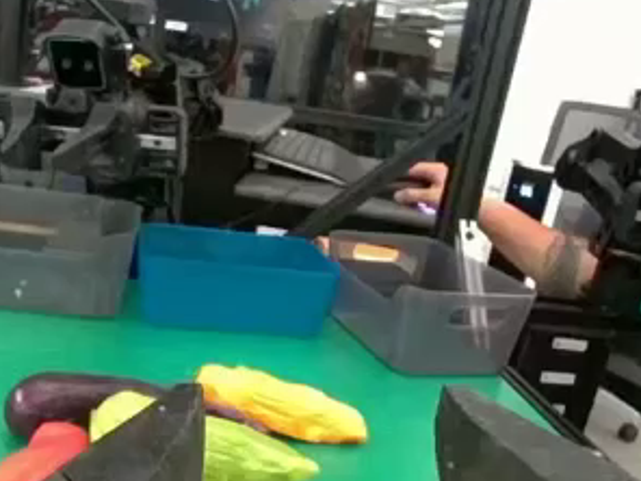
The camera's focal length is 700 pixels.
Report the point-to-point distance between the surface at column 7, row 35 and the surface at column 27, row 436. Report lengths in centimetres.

84.3

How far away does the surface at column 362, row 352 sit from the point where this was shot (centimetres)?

65.7

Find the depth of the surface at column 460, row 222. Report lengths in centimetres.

79.6

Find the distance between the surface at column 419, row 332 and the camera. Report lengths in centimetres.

60.5

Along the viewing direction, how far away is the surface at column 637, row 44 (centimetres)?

360.2

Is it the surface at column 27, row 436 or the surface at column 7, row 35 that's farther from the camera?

surface at column 7, row 35

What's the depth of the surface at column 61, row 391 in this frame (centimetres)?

40.4

